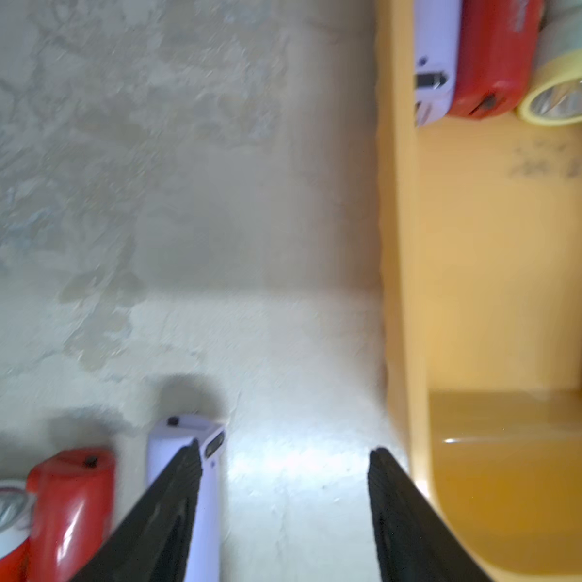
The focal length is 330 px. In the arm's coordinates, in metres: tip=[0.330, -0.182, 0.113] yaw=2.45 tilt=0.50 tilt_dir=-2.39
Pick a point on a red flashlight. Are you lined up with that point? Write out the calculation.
Red flashlight: at (497, 23)
Spot straight below the gripper: (278, 379)
Offset right in the image ~ 0.104 m
Offset up in the image ~ 0.168 m
Image right, in the arm's axes = (cos(yaw), sin(yaw)) = (cos(2.45), sin(2.45)) = (-0.770, 0.638)
Image up, in the arm's axes = (-sin(yaw), cos(yaw)) = (-0.638, -0.770)
Move = offset right * image right + offset up * image up = 0.104 * (-0.770, 0.638) + 0.168 * (-0.638, -0.770) = (-0.187, -0.063) m
Target = tip + move = (0.330, -0.182) + (-0.187, -0.063) = (0.143, -0.245) m
Distance to move = sqrt((-0.187)**2 + (-0.063)**2) = 0.197 m
Lined up (within 0.02 m)? 0.197 >= 0.02, so no
